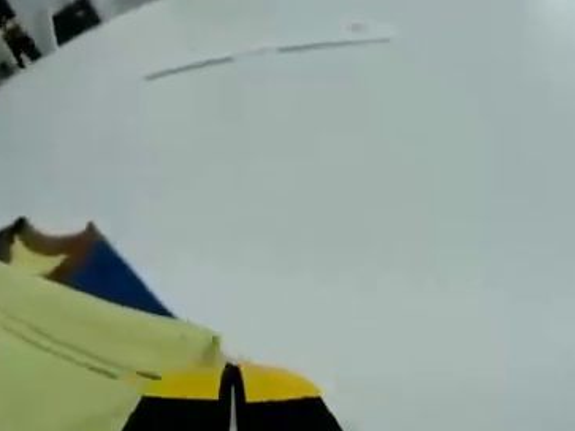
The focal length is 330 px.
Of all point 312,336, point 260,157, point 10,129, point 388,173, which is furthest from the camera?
point 10,129

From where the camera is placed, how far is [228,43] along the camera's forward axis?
36.7 cm

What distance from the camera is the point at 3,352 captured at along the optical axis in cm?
15.0

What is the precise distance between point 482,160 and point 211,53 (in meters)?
0.32

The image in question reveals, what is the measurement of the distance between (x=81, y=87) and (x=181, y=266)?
0.47 metres

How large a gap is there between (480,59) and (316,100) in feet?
0.50

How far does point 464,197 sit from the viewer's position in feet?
0.52

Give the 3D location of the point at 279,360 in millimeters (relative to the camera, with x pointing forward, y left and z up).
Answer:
(131, 2, -60)

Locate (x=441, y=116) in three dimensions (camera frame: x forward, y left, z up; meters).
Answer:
(0.198, -0.102, 0.063)

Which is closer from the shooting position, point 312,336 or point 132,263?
point 312,336

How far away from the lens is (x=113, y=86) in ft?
1.31

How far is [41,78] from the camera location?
70.6cm

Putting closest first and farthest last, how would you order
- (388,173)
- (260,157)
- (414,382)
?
(414,382) < (388,173) < (260,157)

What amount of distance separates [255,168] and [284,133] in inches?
1.38

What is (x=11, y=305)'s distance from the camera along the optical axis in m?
0.17

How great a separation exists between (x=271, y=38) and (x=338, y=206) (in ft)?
0.84

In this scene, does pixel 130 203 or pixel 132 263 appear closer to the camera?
pixel 132 263

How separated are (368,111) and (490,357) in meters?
0.17

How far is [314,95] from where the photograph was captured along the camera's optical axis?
24.5 cm

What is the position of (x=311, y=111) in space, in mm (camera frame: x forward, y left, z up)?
(232, -18, 73)

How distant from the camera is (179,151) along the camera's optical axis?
244 mm

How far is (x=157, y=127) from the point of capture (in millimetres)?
280

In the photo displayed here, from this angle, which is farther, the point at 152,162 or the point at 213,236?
the point at 152,162
